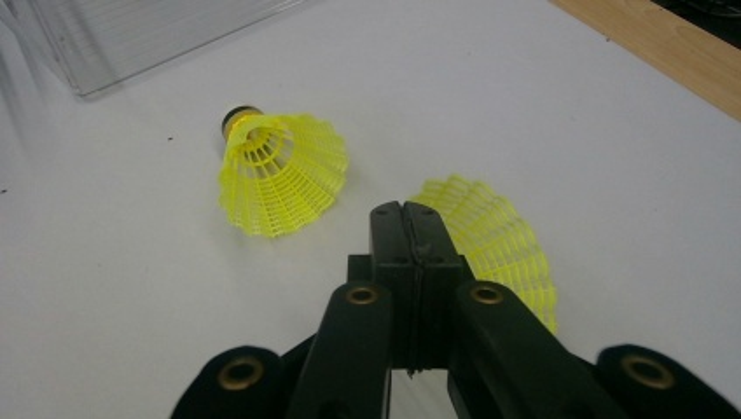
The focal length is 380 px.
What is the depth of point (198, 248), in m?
0.199
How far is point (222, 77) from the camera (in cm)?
26.0
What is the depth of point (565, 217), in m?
0.204
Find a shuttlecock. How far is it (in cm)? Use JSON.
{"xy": [282, 177], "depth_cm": 21.4}
